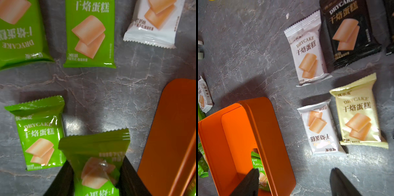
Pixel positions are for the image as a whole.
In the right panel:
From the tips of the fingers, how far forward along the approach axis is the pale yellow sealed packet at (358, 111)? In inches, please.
approx. 2.9 in

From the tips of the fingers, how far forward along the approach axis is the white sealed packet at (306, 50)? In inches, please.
approx. 4.9 in

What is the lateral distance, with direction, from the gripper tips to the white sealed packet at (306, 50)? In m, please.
right: 0.018 m

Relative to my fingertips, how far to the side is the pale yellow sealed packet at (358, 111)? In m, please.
right: 0.081 m

